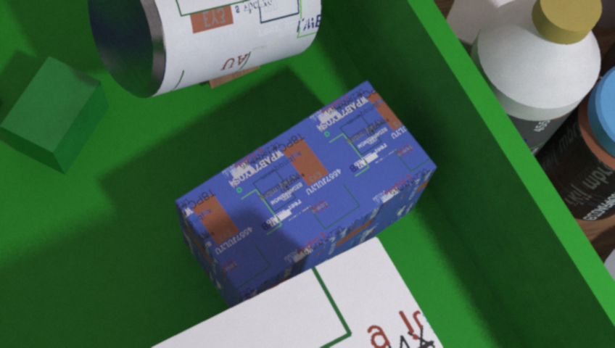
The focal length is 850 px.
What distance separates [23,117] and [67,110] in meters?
0.025

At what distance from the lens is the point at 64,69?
503 millimetres

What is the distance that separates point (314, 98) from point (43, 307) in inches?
8.20

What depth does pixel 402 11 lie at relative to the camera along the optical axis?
45.2 centimetres

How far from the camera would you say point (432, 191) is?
0.525 metres

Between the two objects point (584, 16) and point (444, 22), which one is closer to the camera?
point (584, 16)

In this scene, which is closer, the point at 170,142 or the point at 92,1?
the point at 92,1

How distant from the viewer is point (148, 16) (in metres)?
0.409

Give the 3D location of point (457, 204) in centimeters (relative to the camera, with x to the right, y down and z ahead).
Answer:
(8.8, 1.8, 49.8)

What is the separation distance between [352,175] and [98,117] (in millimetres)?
175

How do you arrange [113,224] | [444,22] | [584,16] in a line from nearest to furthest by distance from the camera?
1. [584,16]
2. [444,22]
3. [113,224]

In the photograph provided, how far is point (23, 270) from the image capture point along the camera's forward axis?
1.623ft

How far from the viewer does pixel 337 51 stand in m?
0.561

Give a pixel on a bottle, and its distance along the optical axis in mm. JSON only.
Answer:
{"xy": [539, 61], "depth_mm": 424}

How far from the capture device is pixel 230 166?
44.5 centimetres

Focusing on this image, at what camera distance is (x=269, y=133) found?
0.536m

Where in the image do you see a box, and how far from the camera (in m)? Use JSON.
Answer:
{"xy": [304, 196], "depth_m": 0.442}

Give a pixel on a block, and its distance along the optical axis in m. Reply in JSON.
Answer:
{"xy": [56, 115], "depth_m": 0.492}

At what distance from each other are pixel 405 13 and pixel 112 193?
0.207 meters

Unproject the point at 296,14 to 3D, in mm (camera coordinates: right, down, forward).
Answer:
(-6, -87, 461)
